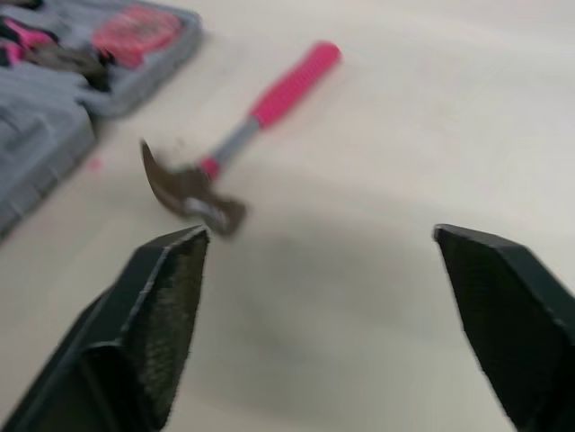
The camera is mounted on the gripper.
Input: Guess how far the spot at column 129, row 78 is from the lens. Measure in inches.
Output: 8.7 in
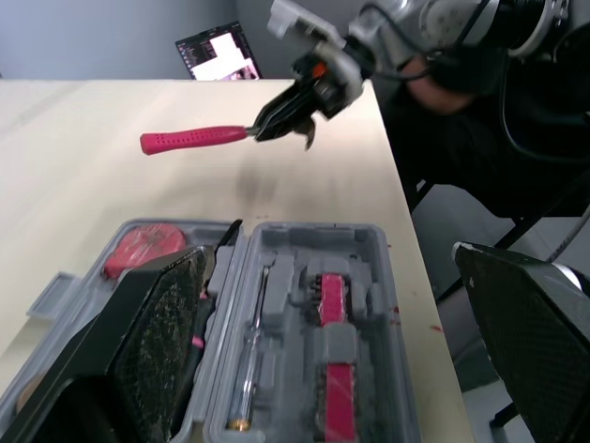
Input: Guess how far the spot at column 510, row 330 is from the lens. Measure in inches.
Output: 3.0 in
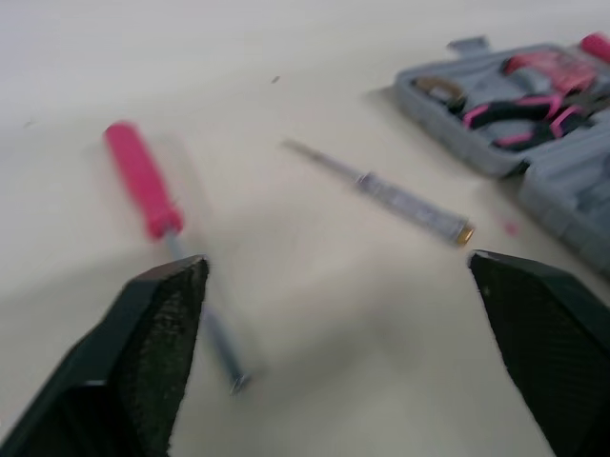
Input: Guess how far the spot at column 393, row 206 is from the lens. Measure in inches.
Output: 8.4 in
